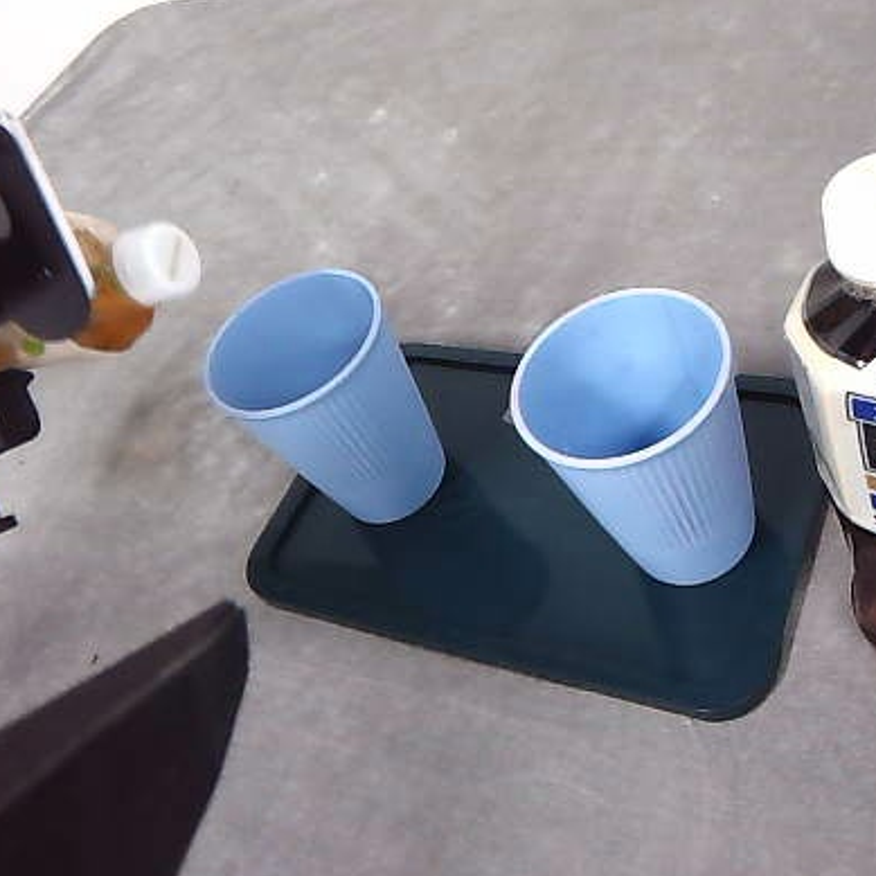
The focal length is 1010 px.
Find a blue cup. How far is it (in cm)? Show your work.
Position in the image: (307, 365)
Endpoints: (270, 288), (368, 520)
Size in the image = √((368 − 270)² + (520 − 288)²) = 252 px
True size ≈ 11.8 cm
Depth = focal length × true size ÷ size in the image = 1010 × 11.8 ÷ 252 = 47.3 cm
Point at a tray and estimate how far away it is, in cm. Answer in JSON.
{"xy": [501, 575], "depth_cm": 45.0}
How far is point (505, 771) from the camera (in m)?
0.397
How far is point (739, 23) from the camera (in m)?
0.665
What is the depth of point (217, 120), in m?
0.805
